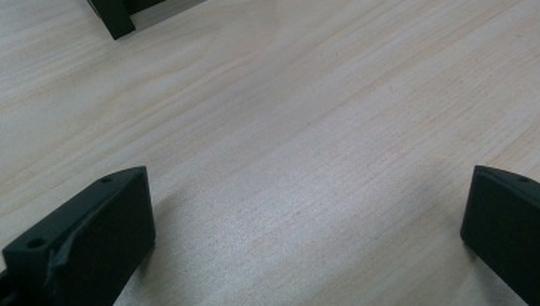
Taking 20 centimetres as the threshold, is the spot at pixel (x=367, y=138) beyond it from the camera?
no

